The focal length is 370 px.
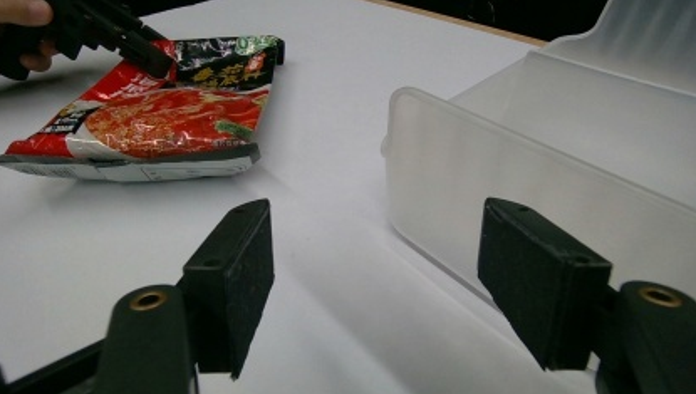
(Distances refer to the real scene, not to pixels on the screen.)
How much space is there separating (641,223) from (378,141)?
0.19 metres

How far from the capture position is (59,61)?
0.38 meters

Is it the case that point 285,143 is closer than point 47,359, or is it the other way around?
point 47,359

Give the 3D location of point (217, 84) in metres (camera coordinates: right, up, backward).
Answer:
(-0.112, 0.097, -0.312)

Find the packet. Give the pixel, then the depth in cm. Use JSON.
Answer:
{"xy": [158, 114], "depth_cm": 22.7}

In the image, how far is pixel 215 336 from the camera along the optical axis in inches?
2.68

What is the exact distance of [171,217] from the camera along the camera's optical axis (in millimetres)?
216

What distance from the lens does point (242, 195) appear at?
22.9 centimetres

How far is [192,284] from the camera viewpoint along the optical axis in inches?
2.62

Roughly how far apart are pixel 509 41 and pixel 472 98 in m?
0.26

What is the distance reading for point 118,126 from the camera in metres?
0.22

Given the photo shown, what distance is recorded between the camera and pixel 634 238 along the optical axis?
4.01 inches

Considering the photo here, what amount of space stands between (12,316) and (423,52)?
388mm

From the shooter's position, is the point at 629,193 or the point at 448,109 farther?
the point at 448,109

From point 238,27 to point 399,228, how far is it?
38.2 cm

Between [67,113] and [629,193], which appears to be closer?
[629,193]

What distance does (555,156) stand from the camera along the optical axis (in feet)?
0.35

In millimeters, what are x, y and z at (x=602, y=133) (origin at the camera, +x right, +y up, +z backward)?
(165, 41, -236)
